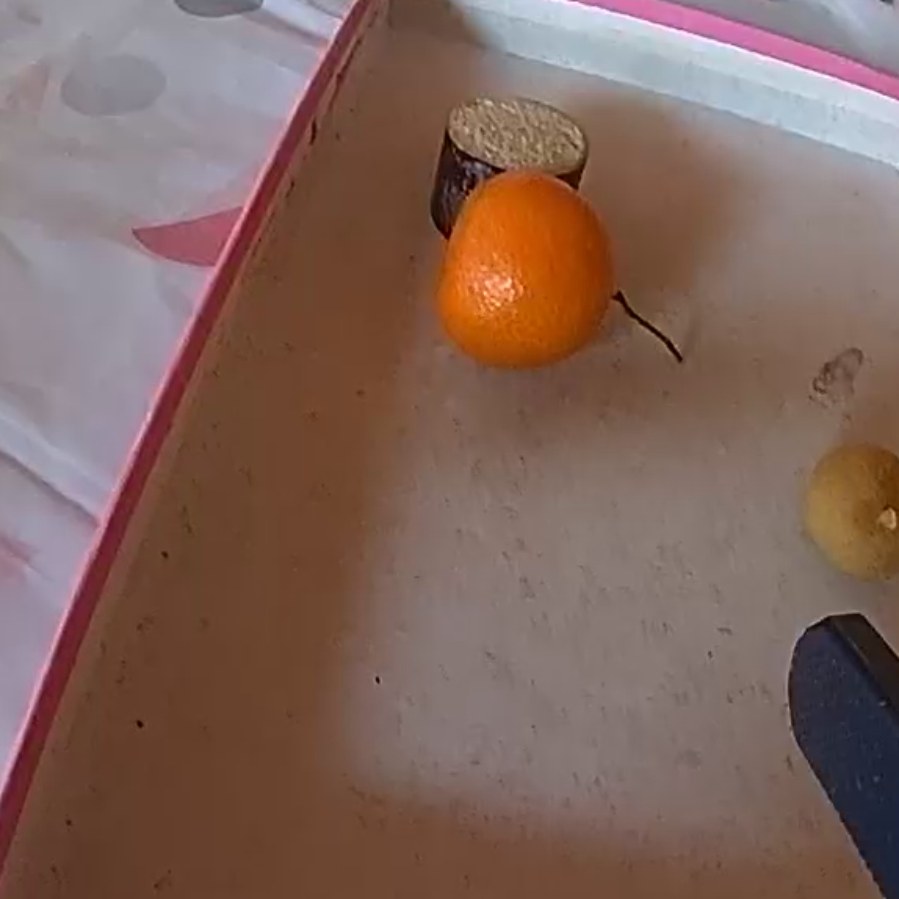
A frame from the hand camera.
The range from the camera to the orange at x=530, y=251 is 18.6 cm.
To fit around the orange at x=530, y=251, the fingers should spread 3.5 cm.
Relative to the camera, the pink-rimmed tray sits at a depth of 14.2 cm.
The actual distance between the orange at x=530, y=251 and the pink-rimmed tray at x=415, y=844 is close to 11.1 cm.
